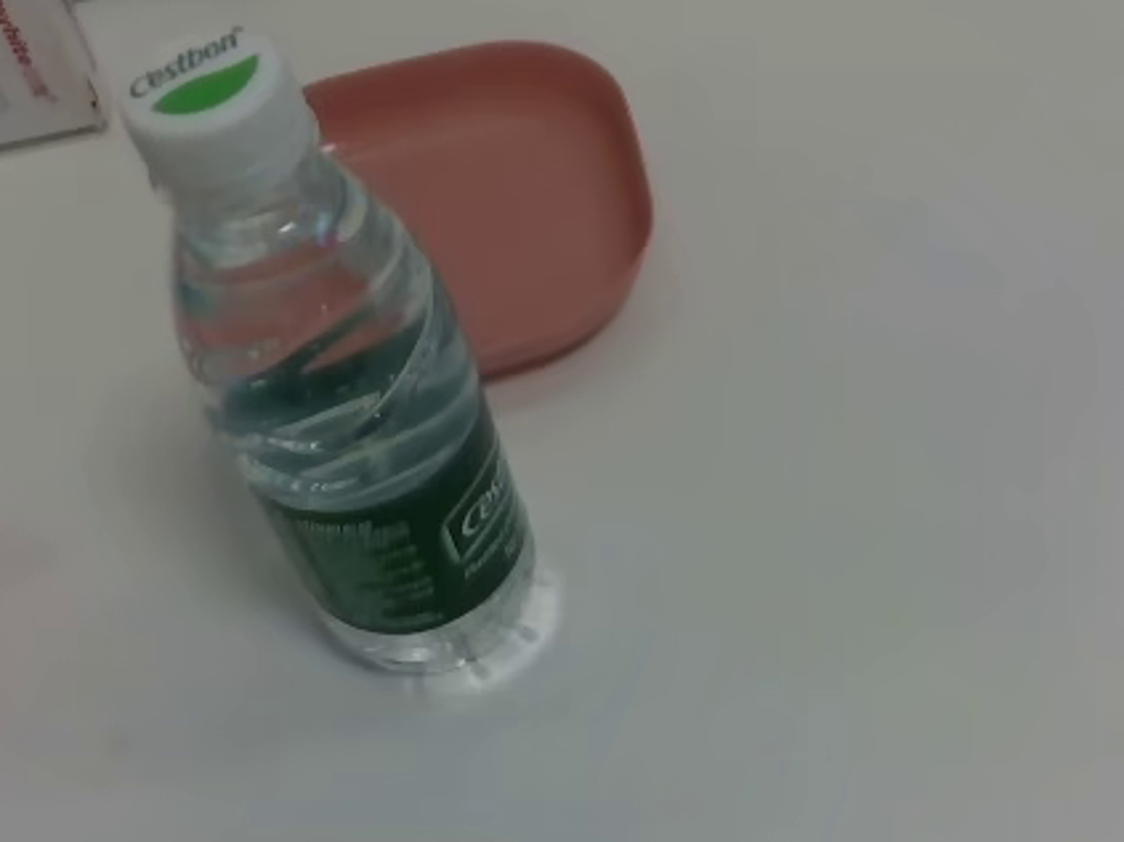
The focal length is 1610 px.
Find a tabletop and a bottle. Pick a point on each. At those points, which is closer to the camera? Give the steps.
Tabletop: at (989, 426), depth ≈ 39.9 cm
Bottle: at (341, 402), depth ≈ 30.2 cm
Compare the depths: 30.2 < 39.9
Closer: bottle
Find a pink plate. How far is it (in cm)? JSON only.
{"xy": [508, 189], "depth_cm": 48.1}
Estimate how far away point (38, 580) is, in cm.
41.7
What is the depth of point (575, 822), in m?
0.350
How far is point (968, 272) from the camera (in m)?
0.433
